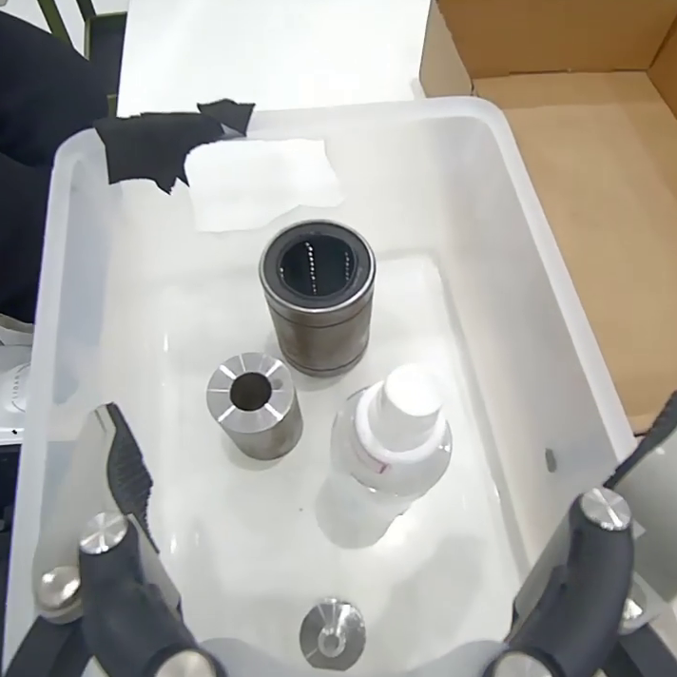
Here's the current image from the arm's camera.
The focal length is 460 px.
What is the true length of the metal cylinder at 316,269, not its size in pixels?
Around 7.7 cm, longest side.
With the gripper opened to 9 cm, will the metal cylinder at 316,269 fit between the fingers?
yes
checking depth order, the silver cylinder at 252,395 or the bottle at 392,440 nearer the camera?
Should be the bottle.
